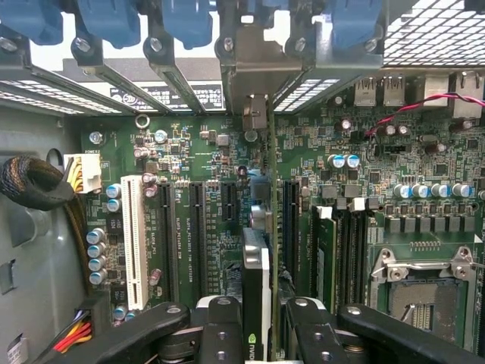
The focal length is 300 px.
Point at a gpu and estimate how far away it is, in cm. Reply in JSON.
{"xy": [256, 295], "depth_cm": 12.8}
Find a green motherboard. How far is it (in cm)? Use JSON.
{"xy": [220, 160], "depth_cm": 19.7}
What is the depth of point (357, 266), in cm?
20.3
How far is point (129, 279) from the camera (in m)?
0.189
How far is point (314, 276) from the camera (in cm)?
20.2
